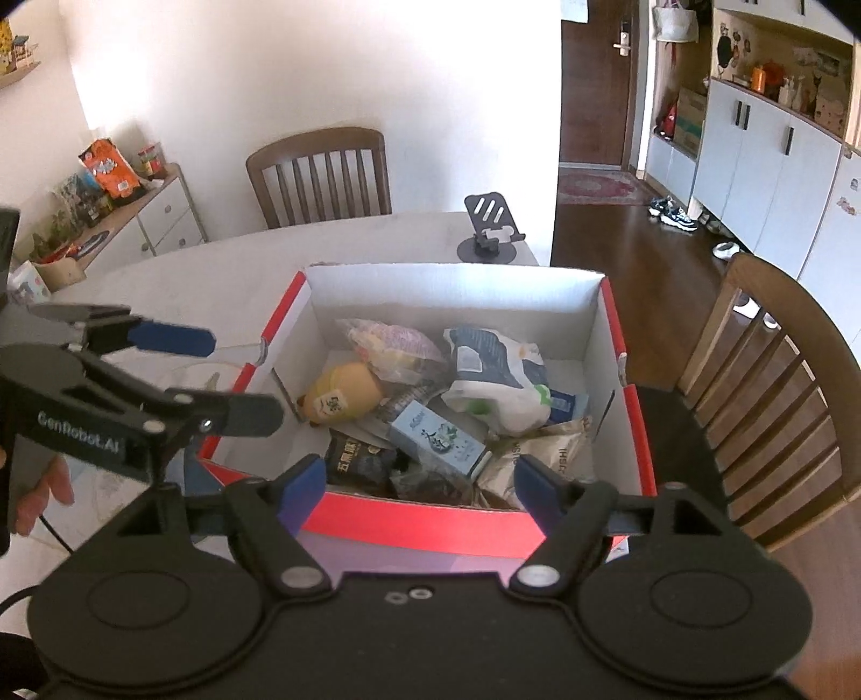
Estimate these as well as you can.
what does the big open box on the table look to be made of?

cardboard

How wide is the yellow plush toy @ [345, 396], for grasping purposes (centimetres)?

4.8

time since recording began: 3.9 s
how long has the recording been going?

3.9 s

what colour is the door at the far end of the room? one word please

brown

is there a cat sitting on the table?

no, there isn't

